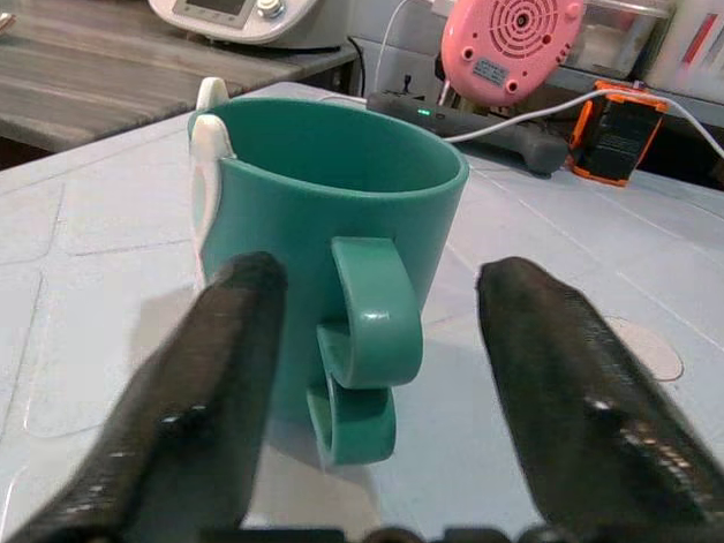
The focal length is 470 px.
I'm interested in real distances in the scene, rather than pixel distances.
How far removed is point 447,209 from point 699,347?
0.744ft

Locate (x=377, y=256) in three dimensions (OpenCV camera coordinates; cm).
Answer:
(0.4, -0.3, 10.7)

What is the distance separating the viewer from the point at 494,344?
96 millimetres

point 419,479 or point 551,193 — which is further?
point 551,193

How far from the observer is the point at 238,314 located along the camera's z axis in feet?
0.24

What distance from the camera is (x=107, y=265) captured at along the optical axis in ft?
0.77

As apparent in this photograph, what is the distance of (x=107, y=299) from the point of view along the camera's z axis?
0.21 meters

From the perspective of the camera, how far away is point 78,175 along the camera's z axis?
31.2 centimetres

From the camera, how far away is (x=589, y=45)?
49.3cm

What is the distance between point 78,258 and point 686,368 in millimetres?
322

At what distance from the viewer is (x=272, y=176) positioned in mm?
107

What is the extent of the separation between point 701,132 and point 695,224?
9.6 centimetres

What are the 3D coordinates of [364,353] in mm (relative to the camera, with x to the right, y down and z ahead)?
(1, 16, 92)

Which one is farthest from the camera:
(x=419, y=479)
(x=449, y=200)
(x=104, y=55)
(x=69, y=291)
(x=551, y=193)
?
(x=104, y=55)

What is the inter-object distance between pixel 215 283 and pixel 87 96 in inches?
18.49

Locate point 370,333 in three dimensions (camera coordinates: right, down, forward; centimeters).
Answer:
(0.2, 1.2, 9.2)

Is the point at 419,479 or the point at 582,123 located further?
the point at 582,123

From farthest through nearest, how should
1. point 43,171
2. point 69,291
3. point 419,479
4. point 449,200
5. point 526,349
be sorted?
point 43,171
point 69,291
point 419,479
point 449,200
point 526,349

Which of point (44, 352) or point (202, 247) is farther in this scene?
point (44, 352)

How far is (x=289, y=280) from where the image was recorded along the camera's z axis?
0.12 metres

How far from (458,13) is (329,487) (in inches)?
18.24

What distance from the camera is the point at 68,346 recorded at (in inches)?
7.29

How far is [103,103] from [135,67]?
6.56 inches
